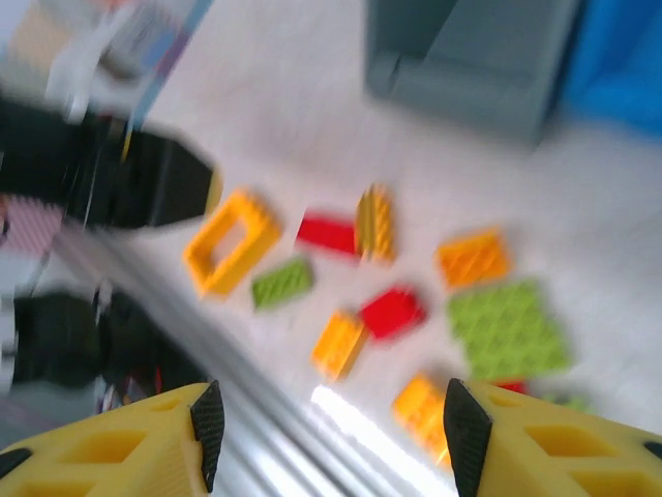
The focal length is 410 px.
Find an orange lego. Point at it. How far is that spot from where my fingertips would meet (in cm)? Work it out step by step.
Where the fingertips would meet: pixel (332, 403), depth ≈ 9.3 cm
Orange lego: pixel (472, 259), depth ≈ 29.8 cm
Forward = object depth - fingertip depth = 29.8 - 9.3 = 20.5 cm
Right of the fingertips ≈ 10.6 cm
Down from the fingertips ≈ -2.8 cm
Straight-line distance = sqrt(forward^2 + right^2 + down^2) = sqrt(20.5^2 + 10.6^2 + (-2.8)^2) = 23.2 cm
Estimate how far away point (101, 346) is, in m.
0.403
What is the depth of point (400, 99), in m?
0.345
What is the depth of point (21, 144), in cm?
19.7
